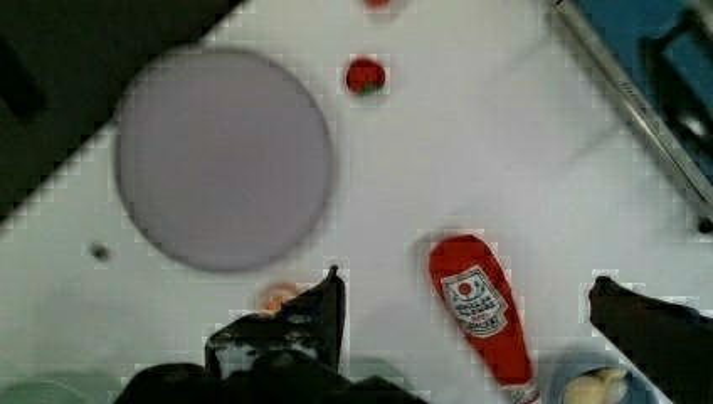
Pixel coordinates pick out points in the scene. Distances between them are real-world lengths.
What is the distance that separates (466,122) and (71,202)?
0.432 m

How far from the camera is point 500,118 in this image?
569 millimetres

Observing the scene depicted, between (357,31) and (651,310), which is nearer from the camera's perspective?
(651,310)

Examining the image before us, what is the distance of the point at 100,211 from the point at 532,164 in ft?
1.551

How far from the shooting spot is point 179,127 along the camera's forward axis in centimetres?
54.1

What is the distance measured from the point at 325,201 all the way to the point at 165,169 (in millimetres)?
171

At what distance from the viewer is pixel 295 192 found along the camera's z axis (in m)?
0.567

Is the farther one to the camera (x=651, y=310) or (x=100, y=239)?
(x=100, y=239)

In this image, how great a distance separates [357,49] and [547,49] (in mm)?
204

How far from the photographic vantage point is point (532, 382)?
575 millimetres

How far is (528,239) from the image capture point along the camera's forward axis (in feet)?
1.901

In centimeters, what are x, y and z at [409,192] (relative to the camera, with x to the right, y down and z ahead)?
(5.0, -0.3, 57.2)

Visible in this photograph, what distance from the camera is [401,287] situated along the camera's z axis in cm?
57.7

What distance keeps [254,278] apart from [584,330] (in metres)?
0.371

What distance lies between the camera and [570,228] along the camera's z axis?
580mm

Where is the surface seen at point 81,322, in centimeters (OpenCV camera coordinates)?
(-30.4, 13.7, 56.2)

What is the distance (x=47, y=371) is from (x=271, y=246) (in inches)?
10.78

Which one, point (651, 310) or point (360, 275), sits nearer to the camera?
point (651, 310)

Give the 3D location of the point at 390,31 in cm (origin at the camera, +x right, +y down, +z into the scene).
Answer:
(2.8, -17.1, 54.4)

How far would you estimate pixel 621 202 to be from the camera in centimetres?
58.1

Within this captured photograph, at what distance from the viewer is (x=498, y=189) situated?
0.579m
